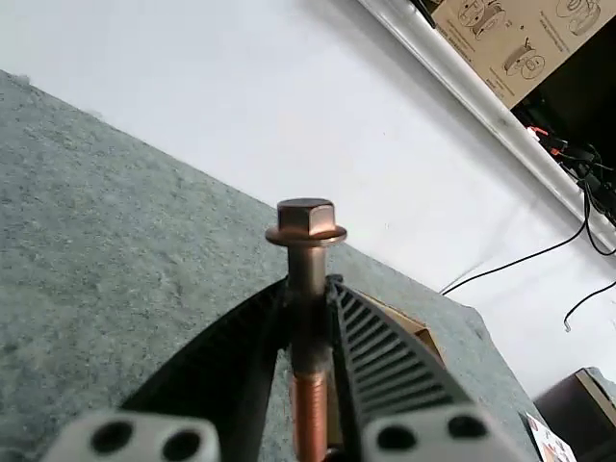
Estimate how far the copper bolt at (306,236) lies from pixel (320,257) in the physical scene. Around 8 millimetres
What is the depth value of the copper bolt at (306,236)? Around 103 millimetres
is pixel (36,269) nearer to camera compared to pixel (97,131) Yes
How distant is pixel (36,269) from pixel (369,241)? Around 448 millimetres
